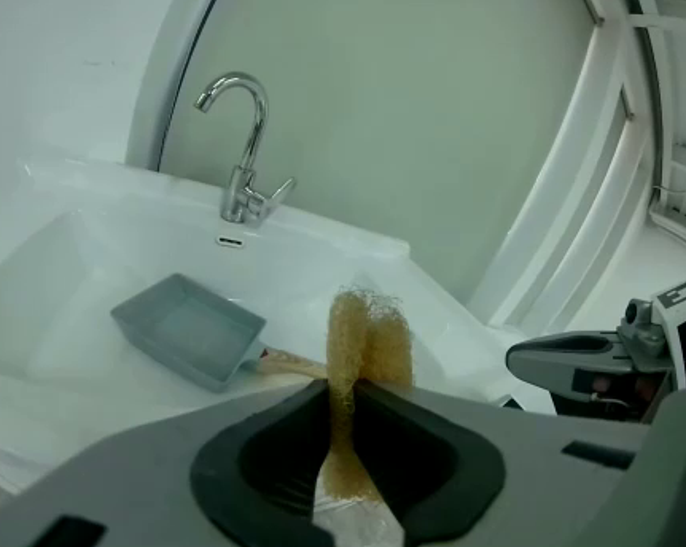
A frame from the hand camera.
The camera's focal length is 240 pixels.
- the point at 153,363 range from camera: 27.1 cm
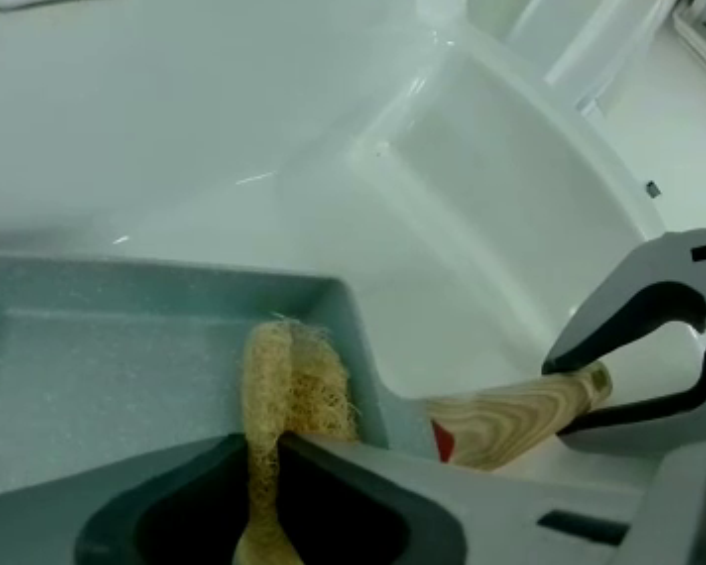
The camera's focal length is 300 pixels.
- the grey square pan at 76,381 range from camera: 8.0 cm
